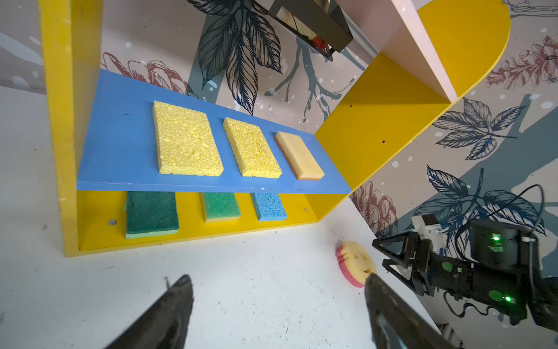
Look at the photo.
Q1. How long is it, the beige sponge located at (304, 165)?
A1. Roughly 12.2 cm.

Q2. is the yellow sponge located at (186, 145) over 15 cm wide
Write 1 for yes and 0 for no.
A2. 0

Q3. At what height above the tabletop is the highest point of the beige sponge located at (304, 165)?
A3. Roughly 16.7 cm.

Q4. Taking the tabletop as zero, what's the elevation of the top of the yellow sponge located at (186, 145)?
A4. Roughly 16.0 cm.

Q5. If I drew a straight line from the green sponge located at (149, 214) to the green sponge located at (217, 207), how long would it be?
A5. Roughly 11.2 cm.

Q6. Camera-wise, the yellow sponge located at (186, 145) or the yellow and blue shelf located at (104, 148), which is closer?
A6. The yellow and blue shelf.

